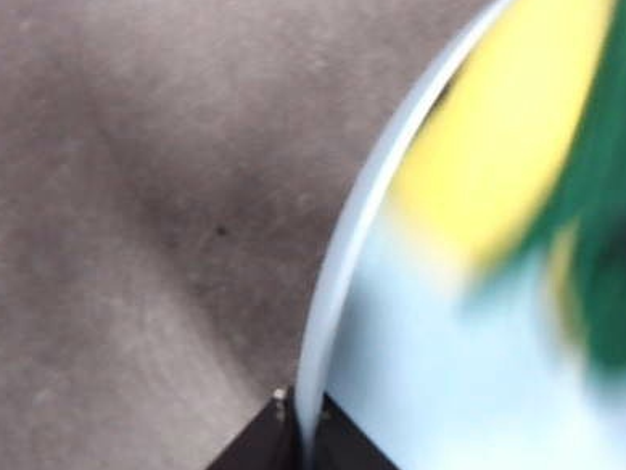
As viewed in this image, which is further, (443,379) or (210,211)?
(210,211)

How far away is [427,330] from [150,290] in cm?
15.7

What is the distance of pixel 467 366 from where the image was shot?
0.518ft

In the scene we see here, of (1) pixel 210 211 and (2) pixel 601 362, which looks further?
(1) pixel 210 211

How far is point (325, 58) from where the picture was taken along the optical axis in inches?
12.37

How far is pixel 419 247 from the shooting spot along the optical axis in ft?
0.49

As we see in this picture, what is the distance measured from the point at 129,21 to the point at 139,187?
0.236 feet

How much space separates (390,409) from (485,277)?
36 mm

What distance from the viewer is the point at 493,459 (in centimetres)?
15.9

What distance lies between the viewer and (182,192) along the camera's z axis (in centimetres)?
29.3

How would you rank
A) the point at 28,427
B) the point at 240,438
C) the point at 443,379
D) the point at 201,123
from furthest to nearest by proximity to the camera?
the point at 201,123, the point at 28,427, the point at 443,379, the point at 240,438

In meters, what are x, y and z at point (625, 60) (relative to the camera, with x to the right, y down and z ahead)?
(0.068, -0.038, 0.164)

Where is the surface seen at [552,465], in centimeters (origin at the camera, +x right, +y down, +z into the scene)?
(5.4, 5.3, 16.5)

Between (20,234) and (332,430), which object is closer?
(332,430)

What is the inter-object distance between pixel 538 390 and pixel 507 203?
1.71 inches

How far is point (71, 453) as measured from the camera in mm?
268

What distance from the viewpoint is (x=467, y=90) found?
0.487 ft

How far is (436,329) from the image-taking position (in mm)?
154

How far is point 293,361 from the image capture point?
28.3 centimetres

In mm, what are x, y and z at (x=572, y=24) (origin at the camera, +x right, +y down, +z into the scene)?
(54, -44, 155)

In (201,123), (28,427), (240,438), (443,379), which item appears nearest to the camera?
(240,438)

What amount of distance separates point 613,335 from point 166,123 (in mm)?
194
